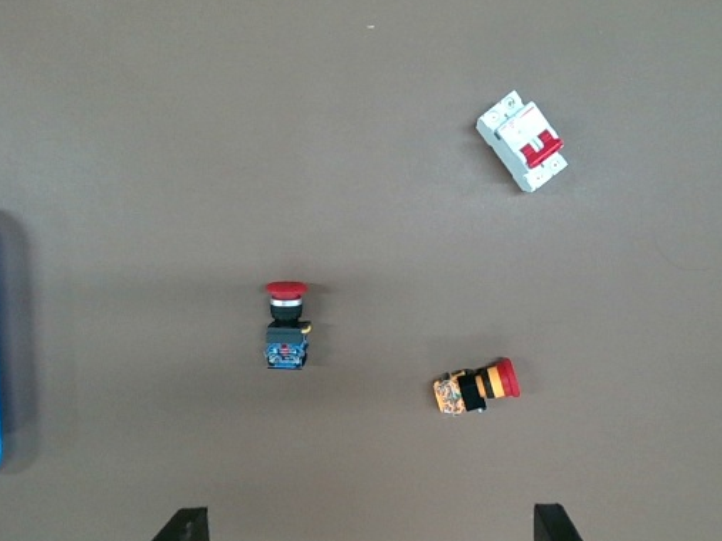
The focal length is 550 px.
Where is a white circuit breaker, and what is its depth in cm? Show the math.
Position in the image: (516, 130)
Opposite edges: (497, 104), (551, 177)
Size in pixels = √((551 - 497)² + (177 - 104)²) = 91 px
Real size ≈ 7.6 cm
Distance = focal length · real size / size in pixels = 550 · 7.6 / 91 = 45.9 cm
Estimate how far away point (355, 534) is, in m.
0.565
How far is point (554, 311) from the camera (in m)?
0.526
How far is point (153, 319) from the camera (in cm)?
52.7
